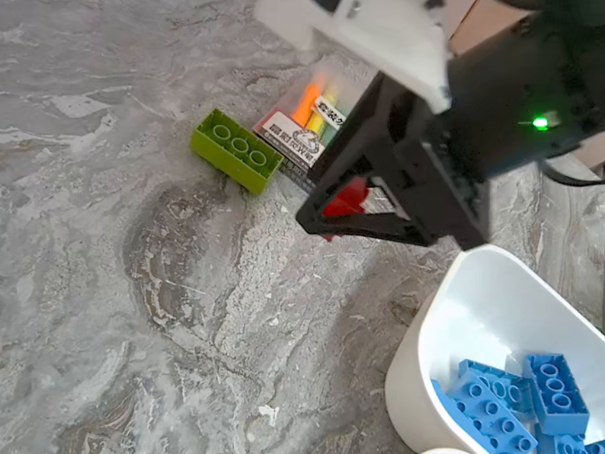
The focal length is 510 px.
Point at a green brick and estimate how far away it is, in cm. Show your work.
Position in the image: (225, 142)
Edge pixels: (200, 125), (271, 176)
Size in the image = √((271 - 200)² + (176 - 125)²) = 87 px
Actual size ≈ 6.4 cm
Distance = focal length · actual size / size in the image = 510 · 6.4 / 87 = 37.5 cm
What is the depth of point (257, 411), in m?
0.32
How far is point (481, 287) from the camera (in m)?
0.42
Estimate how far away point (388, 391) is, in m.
0.35
